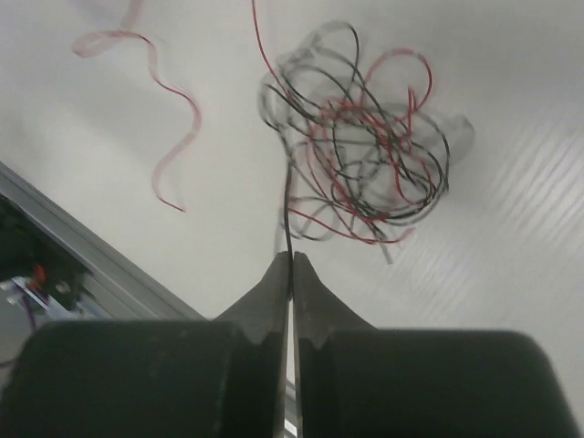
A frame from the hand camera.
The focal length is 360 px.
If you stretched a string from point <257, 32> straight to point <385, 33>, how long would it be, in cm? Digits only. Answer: 9.6
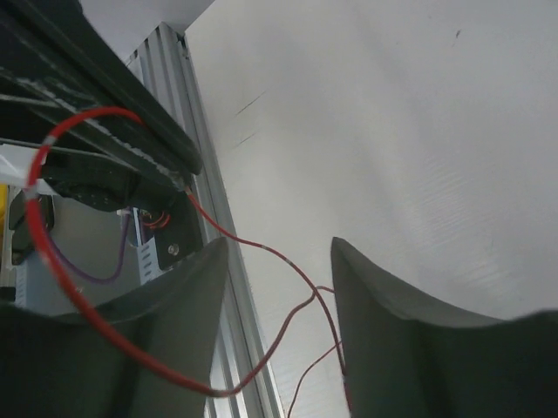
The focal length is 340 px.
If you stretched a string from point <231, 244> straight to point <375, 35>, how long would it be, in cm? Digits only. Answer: 25.9
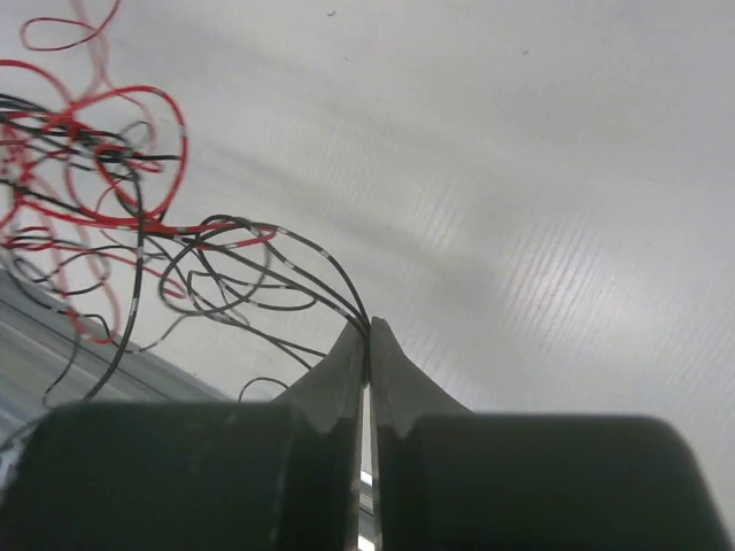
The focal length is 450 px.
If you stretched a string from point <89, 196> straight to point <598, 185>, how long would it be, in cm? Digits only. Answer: 33.2
